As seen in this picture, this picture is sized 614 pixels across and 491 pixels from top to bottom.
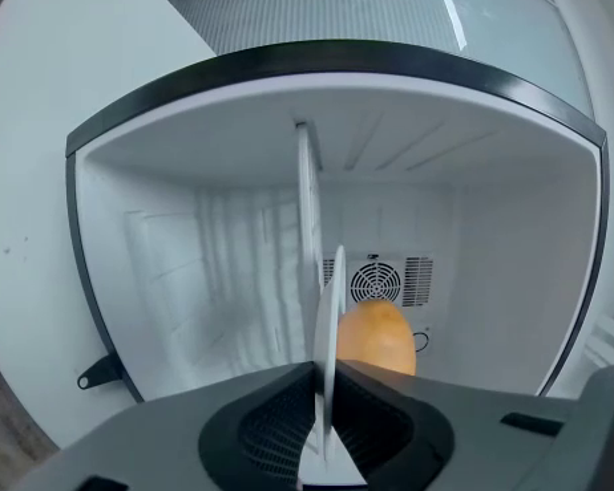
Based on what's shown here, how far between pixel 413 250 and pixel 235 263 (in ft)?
0.914

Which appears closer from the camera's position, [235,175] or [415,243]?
[235,175]

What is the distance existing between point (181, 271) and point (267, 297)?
0.466ft

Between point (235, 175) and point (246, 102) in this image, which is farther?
point (235, 175)

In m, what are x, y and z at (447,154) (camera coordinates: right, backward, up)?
(0.120, -0.143, 0.082)

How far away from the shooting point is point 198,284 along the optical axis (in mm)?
249

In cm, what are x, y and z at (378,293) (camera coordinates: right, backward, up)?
(11.3, -30.0, -7.7)

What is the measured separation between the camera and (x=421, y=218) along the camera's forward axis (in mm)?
272

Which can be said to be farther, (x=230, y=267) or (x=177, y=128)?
(x=230, y=267)

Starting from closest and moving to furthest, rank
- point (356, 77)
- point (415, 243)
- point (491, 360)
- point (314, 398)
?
1. point (356, 77)
2. point (314, 398)
3. point (491, 360)
4. point (415, 243)

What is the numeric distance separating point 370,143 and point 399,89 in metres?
0.071

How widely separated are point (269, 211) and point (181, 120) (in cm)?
20.3

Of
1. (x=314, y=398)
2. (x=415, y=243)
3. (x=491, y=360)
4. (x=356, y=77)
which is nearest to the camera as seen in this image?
(x=356, y=77)

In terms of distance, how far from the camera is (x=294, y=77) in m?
0.077

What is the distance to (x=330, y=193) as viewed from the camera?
0.932 ft

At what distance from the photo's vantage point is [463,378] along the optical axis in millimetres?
214

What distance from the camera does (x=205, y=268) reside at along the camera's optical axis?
26.6 centimetres

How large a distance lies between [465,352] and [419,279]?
0.451 feet

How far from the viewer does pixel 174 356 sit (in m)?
0.189

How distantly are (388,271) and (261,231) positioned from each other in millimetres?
204

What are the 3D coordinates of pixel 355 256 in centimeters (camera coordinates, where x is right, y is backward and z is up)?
(7.3, -29.4, -1.7)

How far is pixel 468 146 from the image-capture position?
117 millimetres

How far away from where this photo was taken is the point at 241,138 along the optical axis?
0.422 feet
